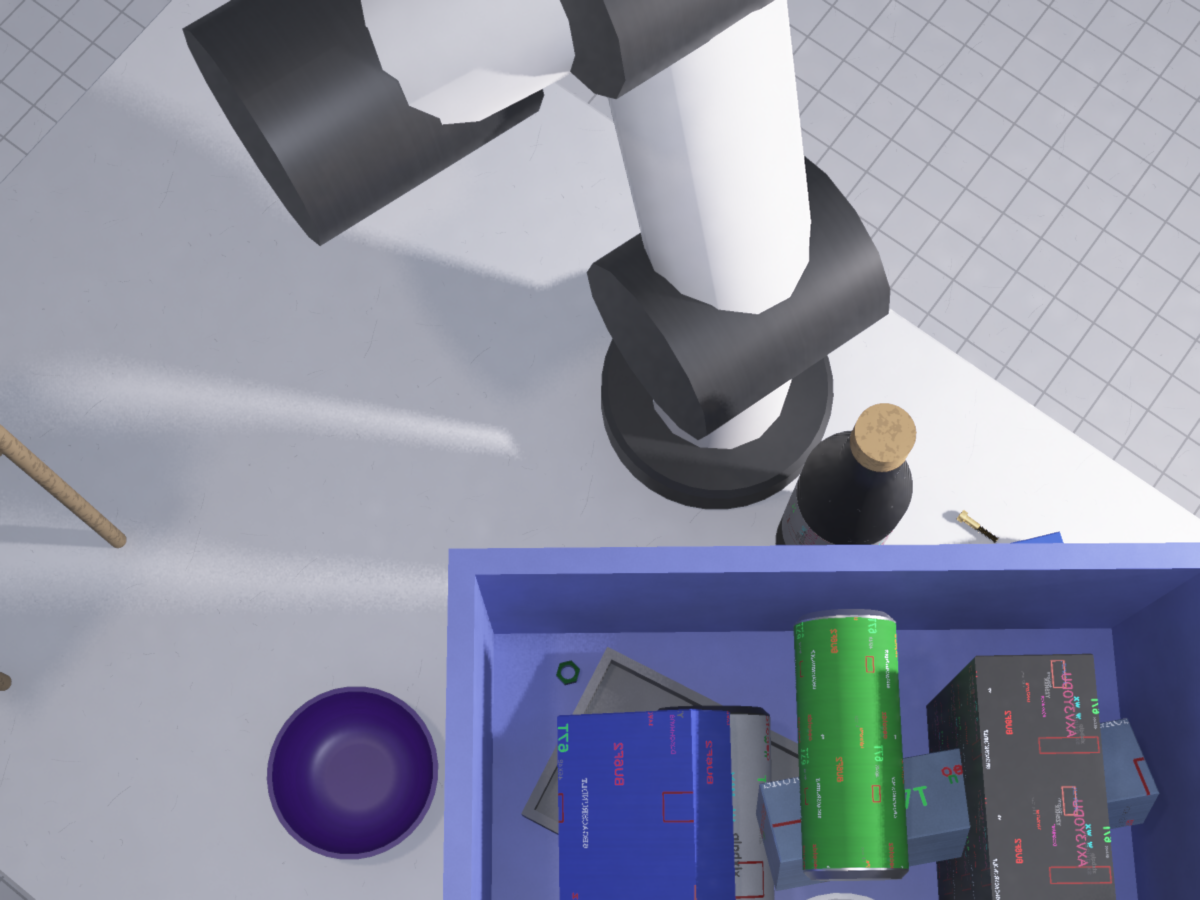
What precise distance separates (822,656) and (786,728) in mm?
156

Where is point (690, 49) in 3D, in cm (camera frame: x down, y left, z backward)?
(-15.9, -3.6, -67.2)

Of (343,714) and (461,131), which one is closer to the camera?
(461,131)

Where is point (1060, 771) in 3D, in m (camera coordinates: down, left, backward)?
(0.157, -0.224, -0.825)

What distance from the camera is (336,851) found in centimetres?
96.1

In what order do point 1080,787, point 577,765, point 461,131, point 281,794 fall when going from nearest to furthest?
point 461,131 < point 1080,787 < point 577,765 < point 281,794

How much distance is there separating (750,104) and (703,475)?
338 mm

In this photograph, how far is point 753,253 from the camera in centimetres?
79.9

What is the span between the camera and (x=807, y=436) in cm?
102.3

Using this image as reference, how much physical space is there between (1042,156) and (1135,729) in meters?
1.11

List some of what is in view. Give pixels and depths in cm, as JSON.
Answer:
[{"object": "bolt", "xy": [976, 525], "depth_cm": 103.7}, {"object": "nut", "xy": [562, 667], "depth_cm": 100.8}]

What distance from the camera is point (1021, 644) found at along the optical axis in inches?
40.15

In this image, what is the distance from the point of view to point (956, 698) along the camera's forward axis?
2.952 feet

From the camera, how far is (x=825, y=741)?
0.85 meters

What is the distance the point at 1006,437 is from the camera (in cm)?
106.0

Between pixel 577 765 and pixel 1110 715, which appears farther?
pixel 1110 715

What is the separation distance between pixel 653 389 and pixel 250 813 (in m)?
0.35

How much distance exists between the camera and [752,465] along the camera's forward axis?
101.8 cm
